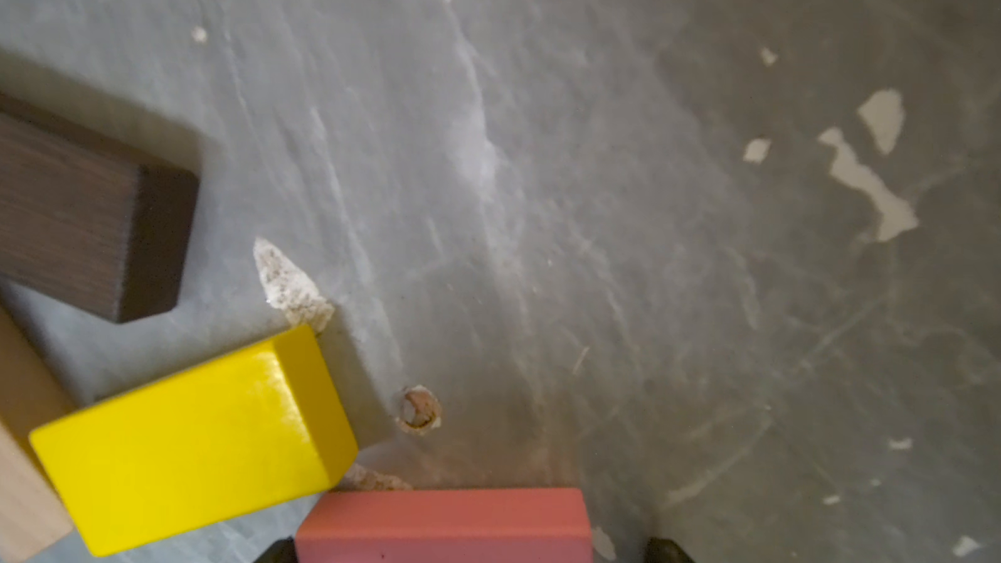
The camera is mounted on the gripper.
Operator: After turning the image 90 degrees counterclockwise, is the yellow block near (195, 444) below or above the dark brown block near (12, 191)?
Robot: Above
Operator: Camera's view: is rightward or leftward the way to push the dark brown block near (12, 191) so it ends up touching the yellow block near (195, 444)?
Robot: Rightward
